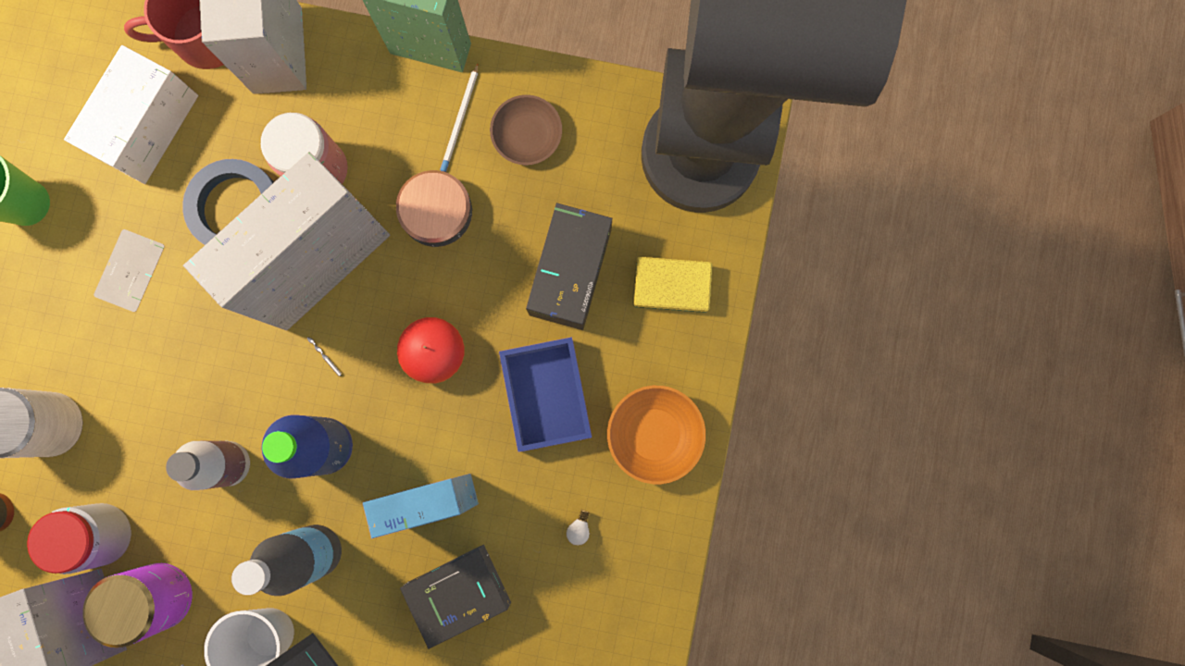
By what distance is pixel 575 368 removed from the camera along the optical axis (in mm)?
1159

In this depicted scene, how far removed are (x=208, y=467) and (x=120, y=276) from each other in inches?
11.33

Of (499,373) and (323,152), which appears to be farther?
(499,373)

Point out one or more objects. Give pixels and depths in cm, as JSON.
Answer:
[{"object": "cup", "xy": [248, 638], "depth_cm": 115.8}, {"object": "bottle", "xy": [305, 446], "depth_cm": 104.0}]

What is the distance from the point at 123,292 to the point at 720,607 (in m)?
1.327

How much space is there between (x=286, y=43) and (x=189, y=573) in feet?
2.001

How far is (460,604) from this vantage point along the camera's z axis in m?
1.114

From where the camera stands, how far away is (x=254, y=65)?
114.0cm

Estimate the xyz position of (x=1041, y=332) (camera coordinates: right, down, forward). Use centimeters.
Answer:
(93.0, -0.1, 212.7)

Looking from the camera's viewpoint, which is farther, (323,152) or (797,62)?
(323,152)

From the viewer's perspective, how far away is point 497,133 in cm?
121.1

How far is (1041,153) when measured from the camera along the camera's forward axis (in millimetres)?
2166

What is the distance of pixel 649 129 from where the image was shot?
118.8 centimetres

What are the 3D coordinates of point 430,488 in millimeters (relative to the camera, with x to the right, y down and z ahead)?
(-160, 154, 1016)

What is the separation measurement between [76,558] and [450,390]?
42.7 cm

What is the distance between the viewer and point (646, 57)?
86.09 inches

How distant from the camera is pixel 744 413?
210.9 centimetres

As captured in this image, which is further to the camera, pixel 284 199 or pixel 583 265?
pixel 583 265
